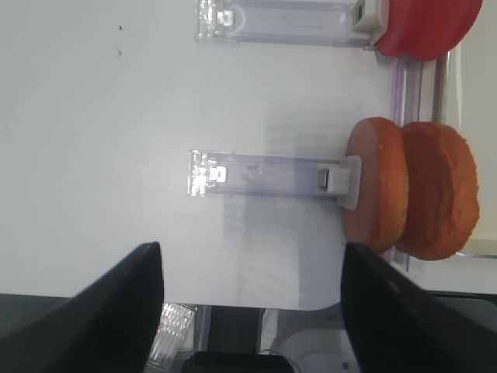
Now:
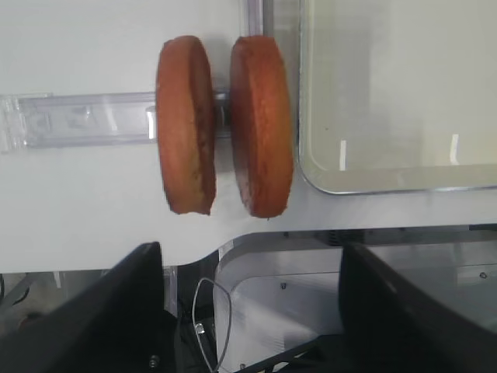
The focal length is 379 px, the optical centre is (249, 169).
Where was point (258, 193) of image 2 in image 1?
[445, 234]
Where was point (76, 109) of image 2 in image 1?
[250, 166]
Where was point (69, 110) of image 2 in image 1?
[244, 166]
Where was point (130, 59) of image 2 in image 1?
[299, 132]
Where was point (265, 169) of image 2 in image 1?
[459, 214]
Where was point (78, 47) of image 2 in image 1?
[262, 120]
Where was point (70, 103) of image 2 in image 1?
[246, 161]
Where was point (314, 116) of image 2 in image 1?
hidden
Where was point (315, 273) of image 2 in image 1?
hidden
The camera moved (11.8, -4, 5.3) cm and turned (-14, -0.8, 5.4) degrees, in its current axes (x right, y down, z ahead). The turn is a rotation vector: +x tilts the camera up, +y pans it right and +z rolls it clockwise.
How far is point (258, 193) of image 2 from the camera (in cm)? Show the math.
In image 1: (445, 234)
Lens distortion: small
Without the rotation = (445, 234) rotated by (14, 0.8, -5.4) degrees = (451, 122)
Shift in x = 451 - 258 = 193 px
Pixels from centre = 451 - 249 = 202 px
Depth = (focal length * move right - pixels from centre * move ahead) / shift = (379 * 11.8 - 202 * 5.3) / 193 = (4472.2 - 1070.6) / 193 = 3401.6 / 193 = 17.6 cm
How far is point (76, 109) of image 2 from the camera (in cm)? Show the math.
In image 1: (250, 166)
Lens distortion: small
Without the rotation = (250, 166) rotated by (14, 0.8, -5.4) degrees = (251, 71)
Shift in x = 251 - 76 = 175 px
Pixels from centre = 251 - 249 = 2 px
Depth = (focal length * move right - pixels from centre * move ahead) / shift = (379 * 11.8 - 2 * 5.3) / 175 = (4472.2 - 10.6) / 175 = 4461.6 / 175 = 25.5 cm
